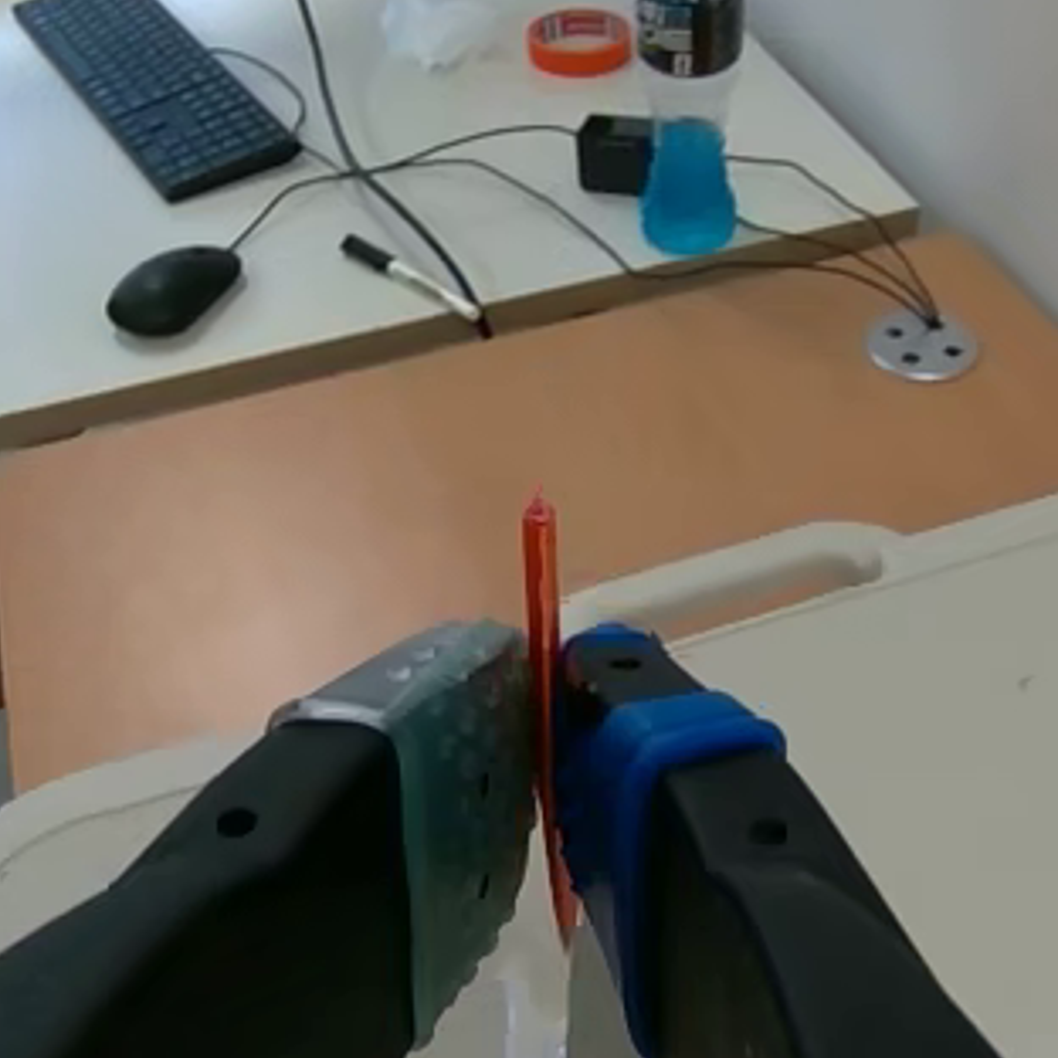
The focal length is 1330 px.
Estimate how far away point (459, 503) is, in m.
0.792
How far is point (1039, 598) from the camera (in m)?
0.439
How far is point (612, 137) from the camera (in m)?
0.972
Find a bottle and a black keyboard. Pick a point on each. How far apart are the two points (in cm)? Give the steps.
Bottle: pixel (693, 28), depth ≈ 82.6 cm
Black keyboard: pixel (194, 130), depth ≈ 104.4 cm
Offset in the image plane ≈ 39.1 cm
Depth offset = 104.4 - 82.6 = 21.8 cm
Total distance = √(offset in the image plane² + depth offset²) = √(39.1² + 21.8²) = 44.8 cm
